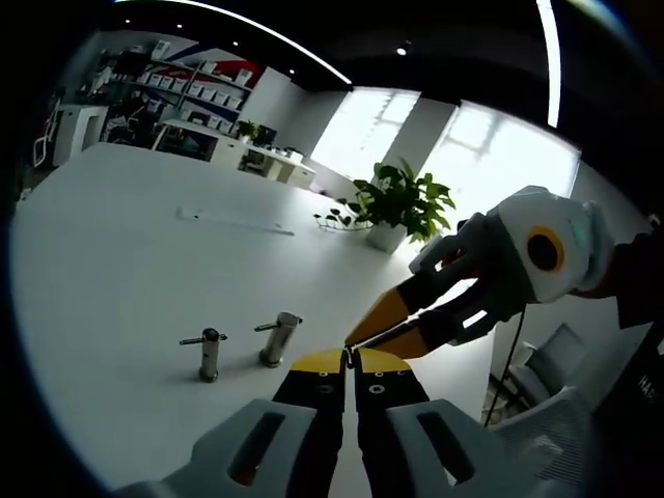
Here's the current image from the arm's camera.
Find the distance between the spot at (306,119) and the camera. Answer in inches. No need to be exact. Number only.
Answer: 171
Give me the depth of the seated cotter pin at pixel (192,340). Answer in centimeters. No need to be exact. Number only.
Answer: 12
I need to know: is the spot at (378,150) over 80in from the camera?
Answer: yes
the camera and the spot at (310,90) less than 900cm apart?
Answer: yes
